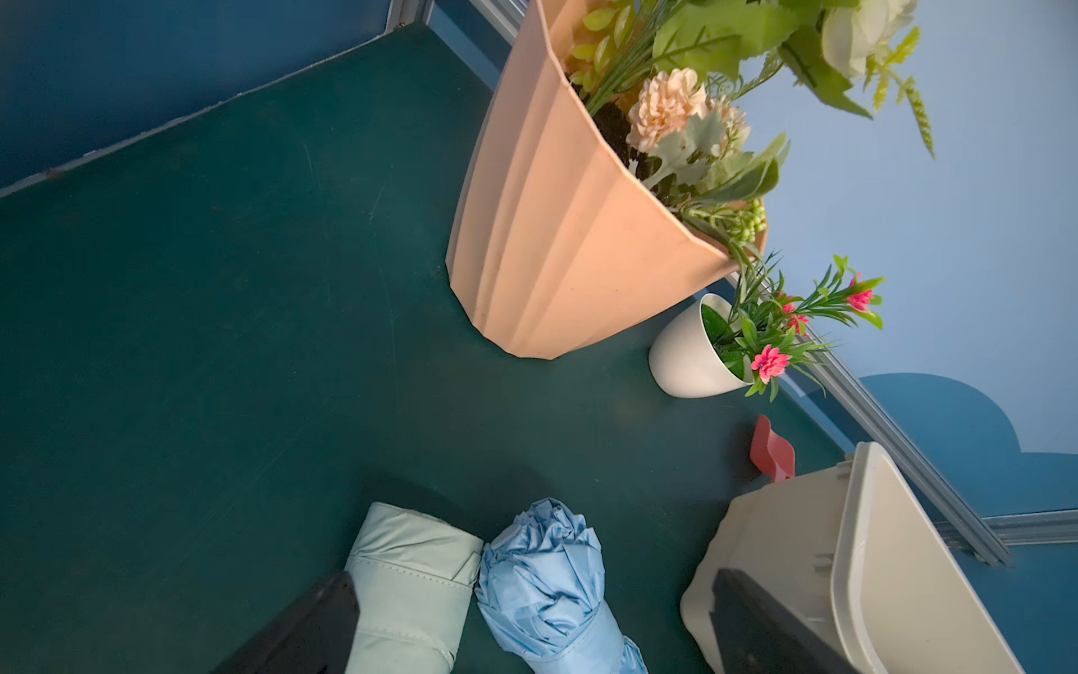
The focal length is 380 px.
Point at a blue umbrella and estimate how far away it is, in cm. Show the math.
Location: (540, 588)
Edges: (489, 626), (604, 583)
Size in pixels = √((604 - 489)² + (626 - 583)²) = 123 px
Real size ≈ 7.1 cm
Depth = focal length · real size / size in pixels = 380 · 7.1 / 123 = 21.9 cm
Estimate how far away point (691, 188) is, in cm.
21.1
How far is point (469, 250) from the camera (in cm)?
26.9
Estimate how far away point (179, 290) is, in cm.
21.0
